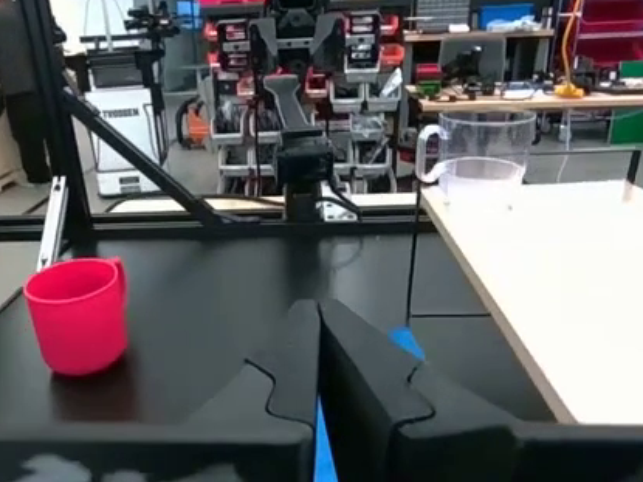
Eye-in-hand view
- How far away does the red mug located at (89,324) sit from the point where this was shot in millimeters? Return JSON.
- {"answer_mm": 456}
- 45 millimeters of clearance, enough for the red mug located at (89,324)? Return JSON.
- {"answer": false}
